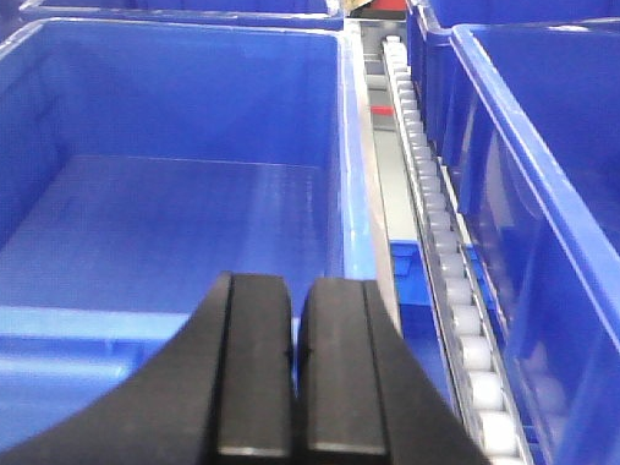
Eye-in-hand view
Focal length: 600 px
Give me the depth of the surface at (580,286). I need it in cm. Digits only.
34.7
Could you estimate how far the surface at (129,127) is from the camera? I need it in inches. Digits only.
25.6
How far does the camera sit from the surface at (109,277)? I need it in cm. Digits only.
52.0
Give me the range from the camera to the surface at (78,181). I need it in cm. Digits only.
63.1
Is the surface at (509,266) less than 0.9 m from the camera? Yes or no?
yes
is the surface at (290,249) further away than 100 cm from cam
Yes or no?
no
